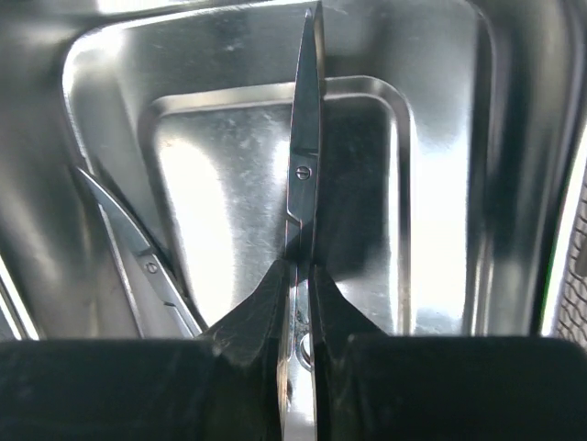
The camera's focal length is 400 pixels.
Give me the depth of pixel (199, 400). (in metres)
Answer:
Roughly 0.033 metres.
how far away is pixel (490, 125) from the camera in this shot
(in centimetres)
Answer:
Roughly 12.1 centimetres.
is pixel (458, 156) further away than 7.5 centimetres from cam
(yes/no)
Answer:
Yes.
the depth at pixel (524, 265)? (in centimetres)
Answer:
Roughly 13.2 centimetres.
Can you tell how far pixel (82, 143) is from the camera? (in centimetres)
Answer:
Roughly 14.5 centimetres.
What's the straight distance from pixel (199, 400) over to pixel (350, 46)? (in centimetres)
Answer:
Roughly 11.2 centimetres.
